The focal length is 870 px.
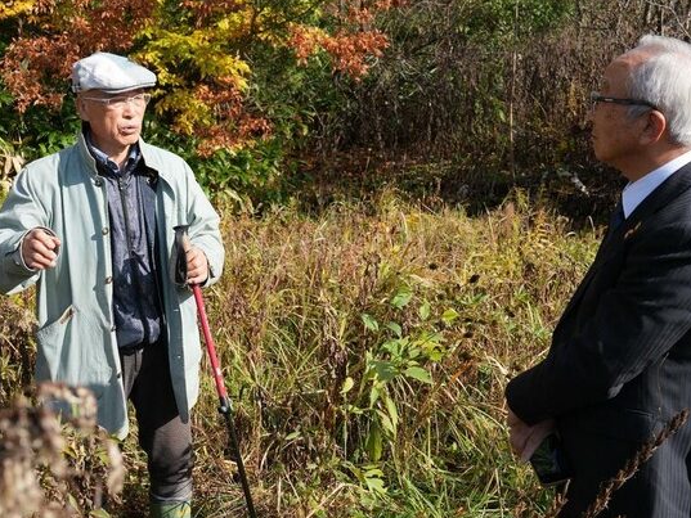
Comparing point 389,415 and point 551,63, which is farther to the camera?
point 551,63

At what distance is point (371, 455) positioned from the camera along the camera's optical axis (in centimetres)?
343

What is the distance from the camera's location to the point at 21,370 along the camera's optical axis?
3573mm

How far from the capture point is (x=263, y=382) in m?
3.80

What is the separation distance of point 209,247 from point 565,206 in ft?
18.5

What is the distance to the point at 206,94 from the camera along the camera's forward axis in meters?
6.91

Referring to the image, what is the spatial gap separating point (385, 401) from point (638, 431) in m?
1.62

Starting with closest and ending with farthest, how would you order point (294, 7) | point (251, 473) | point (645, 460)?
point (645, 460), point (251, 473), point (294, 7)

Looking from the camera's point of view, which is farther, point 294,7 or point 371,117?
point 371,117

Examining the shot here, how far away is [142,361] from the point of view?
2788mm

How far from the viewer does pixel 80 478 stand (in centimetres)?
247

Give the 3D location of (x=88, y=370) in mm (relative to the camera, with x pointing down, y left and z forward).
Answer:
(337, 773, 2632)

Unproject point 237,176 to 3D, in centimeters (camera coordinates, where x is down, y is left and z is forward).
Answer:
(-74, 97, 785)

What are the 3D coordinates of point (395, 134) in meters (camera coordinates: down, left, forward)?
(-1.39, -0.56, 9.73)

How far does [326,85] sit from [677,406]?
8.02m

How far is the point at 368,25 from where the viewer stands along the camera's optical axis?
375 inches

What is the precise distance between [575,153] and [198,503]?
19.3ft

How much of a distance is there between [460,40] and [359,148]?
6.76 feet

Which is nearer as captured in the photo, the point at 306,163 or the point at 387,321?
the point at 387,321

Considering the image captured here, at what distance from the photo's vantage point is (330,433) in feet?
11.4

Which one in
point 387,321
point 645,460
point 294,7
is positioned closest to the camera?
point 645,460

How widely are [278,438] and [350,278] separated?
4.08ft

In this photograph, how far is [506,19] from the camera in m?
11.2
